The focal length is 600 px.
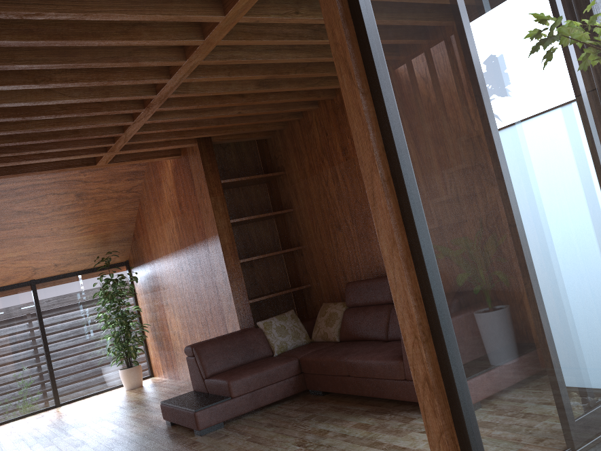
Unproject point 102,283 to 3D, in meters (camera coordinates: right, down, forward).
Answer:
(-2.38, 0.70, 7.32)

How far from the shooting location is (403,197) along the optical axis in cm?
220

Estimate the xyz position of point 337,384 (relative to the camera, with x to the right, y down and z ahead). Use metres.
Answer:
(0.27, 1.14, 4.31)

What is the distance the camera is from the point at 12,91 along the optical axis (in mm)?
3490

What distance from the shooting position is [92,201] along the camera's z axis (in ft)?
22.4

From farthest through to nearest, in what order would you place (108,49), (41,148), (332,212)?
(332,212)
(41,148)
(108,49)

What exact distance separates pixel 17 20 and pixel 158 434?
3142 millimetres

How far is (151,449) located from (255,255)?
7.65ft

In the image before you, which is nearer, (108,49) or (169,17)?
(169,17)

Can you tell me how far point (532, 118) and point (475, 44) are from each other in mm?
310

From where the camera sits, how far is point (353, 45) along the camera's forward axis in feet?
7.38

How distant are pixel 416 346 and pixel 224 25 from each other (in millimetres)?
1899

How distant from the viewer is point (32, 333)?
7.32 m

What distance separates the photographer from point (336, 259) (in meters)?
5.45

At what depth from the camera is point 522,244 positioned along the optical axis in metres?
1.83

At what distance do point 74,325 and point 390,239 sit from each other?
6326 millimetres

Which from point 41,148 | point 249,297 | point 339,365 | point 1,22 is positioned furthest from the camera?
point 249,297

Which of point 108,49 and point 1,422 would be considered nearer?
point 108,49

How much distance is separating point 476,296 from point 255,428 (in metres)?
2.53

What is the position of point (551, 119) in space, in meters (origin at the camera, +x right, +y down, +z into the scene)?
(0.71, -0.30, 1.67)

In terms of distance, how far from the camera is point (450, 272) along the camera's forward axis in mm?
2105

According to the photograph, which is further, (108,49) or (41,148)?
(41,148)

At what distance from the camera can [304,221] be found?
228 inches
